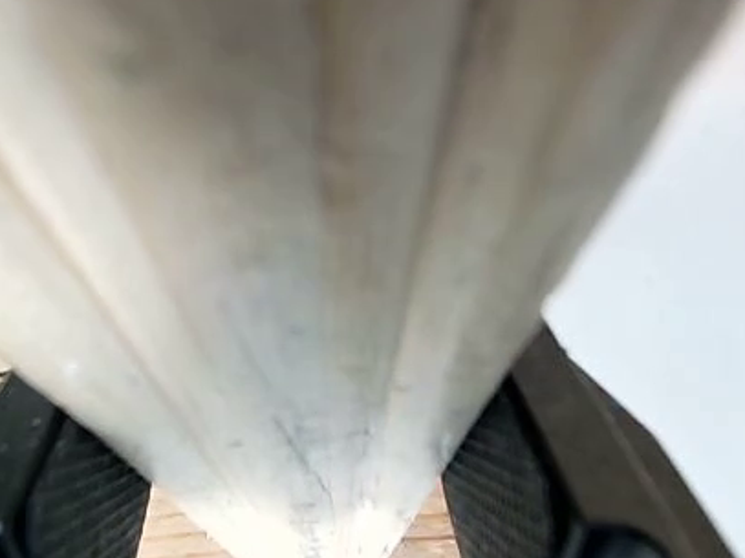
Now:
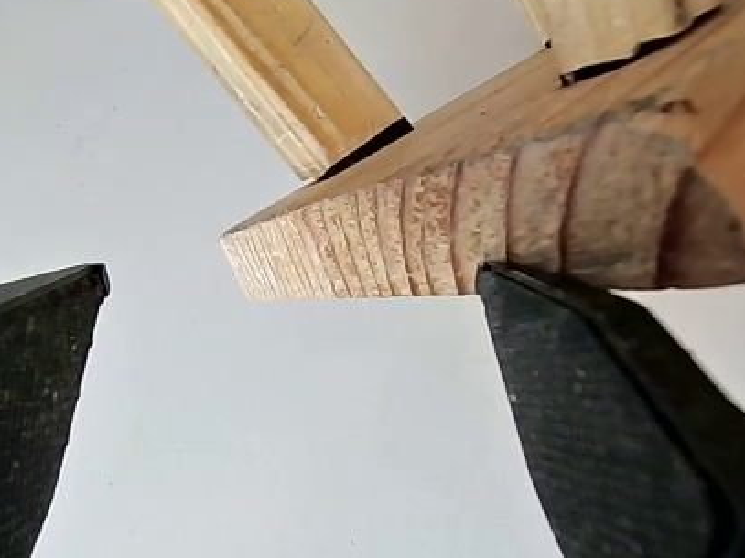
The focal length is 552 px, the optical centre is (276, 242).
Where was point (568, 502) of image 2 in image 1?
on the gripper
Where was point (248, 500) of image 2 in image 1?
out of view
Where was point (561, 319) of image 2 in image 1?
on the gripper
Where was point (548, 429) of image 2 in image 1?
on the gripper
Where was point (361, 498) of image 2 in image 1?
out of view
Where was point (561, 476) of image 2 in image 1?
on the gripper
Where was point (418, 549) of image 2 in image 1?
out of view
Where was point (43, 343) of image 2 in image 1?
on the gripper
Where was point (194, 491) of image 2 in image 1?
out of view
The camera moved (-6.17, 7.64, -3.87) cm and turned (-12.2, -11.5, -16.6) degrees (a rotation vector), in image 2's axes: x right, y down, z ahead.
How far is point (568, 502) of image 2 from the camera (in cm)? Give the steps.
Match in image 1: it moves with the camera, so can't triangulate
Estimated depth: about 7.2 cm
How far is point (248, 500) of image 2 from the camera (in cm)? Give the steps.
Match in image 1: out of view, so can't triangulate
Estimated depth: about 19.4 cm
